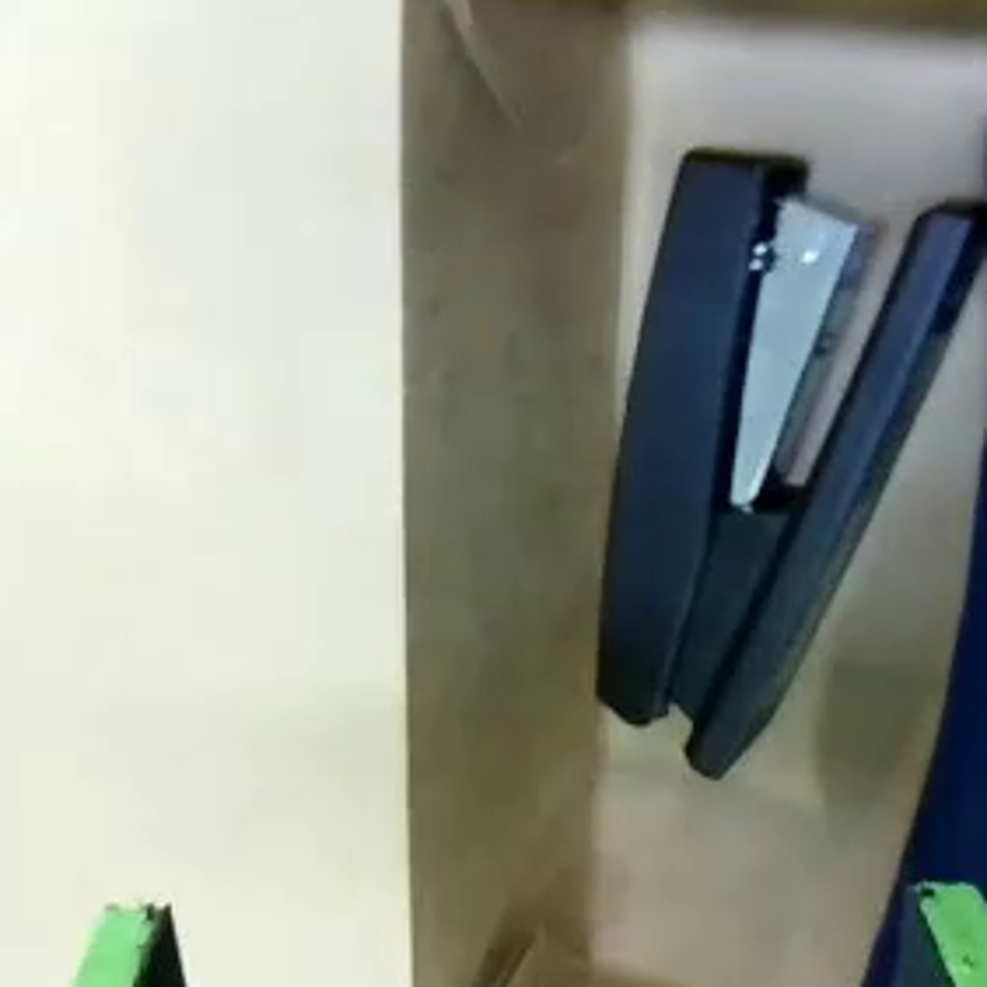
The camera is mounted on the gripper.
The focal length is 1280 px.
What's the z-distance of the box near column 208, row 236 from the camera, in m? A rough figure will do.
0.20
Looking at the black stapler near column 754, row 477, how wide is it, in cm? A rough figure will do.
5
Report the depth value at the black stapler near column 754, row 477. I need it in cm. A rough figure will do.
24
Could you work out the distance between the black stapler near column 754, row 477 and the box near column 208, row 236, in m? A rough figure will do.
0.11
